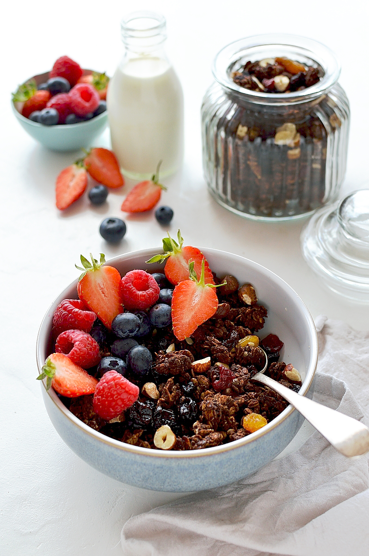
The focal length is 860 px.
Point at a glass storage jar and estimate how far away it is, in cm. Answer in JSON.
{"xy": [256, 129], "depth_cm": 61.3}
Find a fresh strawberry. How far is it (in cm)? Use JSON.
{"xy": [192, 303], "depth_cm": 50.7}
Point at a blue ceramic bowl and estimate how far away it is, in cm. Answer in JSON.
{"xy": [207, 458], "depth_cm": 43.5}
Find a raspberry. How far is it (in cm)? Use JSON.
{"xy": [113, 395], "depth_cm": 45.7}
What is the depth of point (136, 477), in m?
0.446
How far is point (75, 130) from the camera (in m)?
0.716
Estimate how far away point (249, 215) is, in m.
0.664
